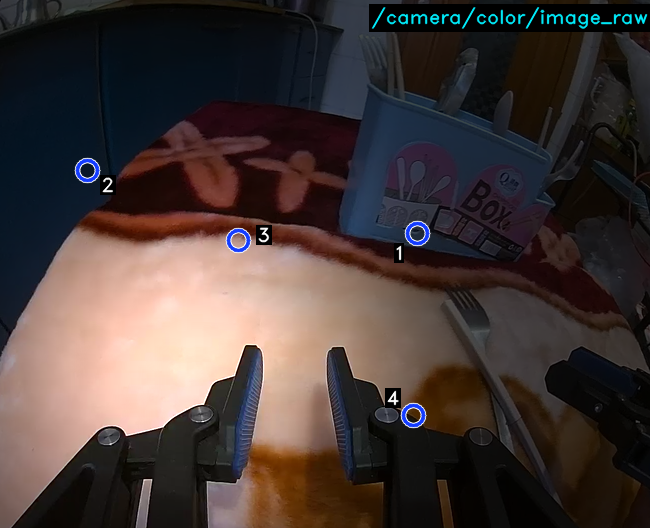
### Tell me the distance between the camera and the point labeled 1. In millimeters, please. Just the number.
233

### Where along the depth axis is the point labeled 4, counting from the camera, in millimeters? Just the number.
136

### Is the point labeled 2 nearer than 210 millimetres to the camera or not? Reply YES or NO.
NO.

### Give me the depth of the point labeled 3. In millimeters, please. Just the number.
197

